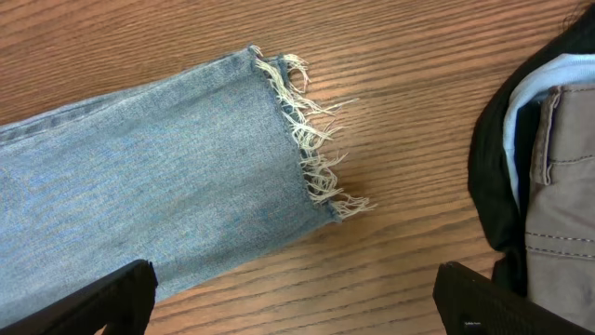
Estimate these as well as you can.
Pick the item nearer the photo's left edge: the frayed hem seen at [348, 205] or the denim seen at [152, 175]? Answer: the denim
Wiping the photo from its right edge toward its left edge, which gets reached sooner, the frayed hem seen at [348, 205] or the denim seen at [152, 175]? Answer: the frayed hem
